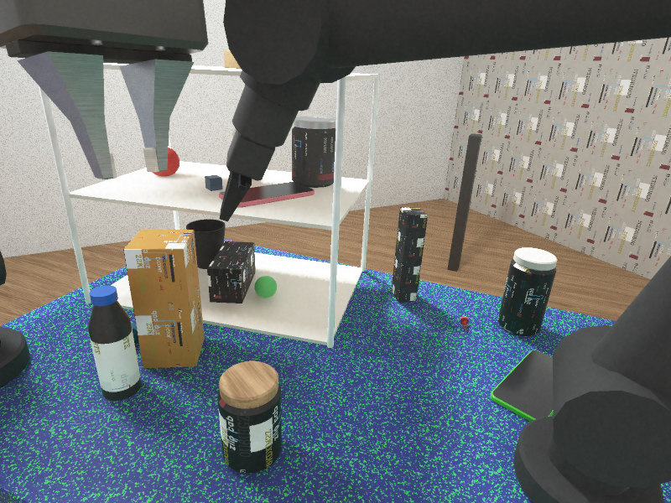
distance from the phone seen at [273, 194] to the cup seen at [207, 240] is roughly twenty-four centimetres
Comparing the cube seen at [213, 183] with point [262, 54], the object at greater depth is the cube seen at [213, 183].
Of the cup seen at [207, 240] and the phone seen at [273, 194], the shallower in depth is the phone.
As for point [274, 266] and point [147, 462], the farther away is point [274, 266].
The estimated distance from point [262, 54] to the cube seen at [213, 183] is thirty-eight centimetres.
When point [153, 360] and point [413, 50] are compared by camera distance, the farther is point [153, 360].
